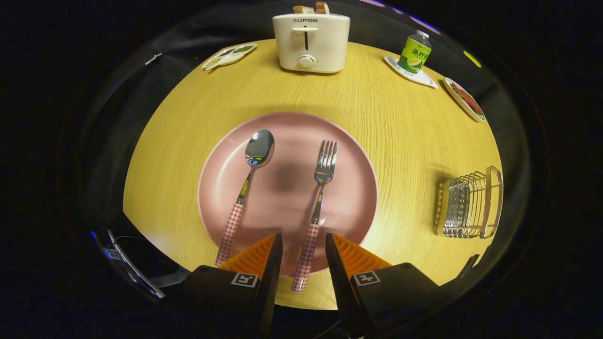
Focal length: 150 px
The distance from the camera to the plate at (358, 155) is 168mm.
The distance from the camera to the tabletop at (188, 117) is 229mm.
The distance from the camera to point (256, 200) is 178mm.
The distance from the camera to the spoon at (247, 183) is 174mm.
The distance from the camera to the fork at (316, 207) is 164mm.
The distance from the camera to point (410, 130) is 198mm.
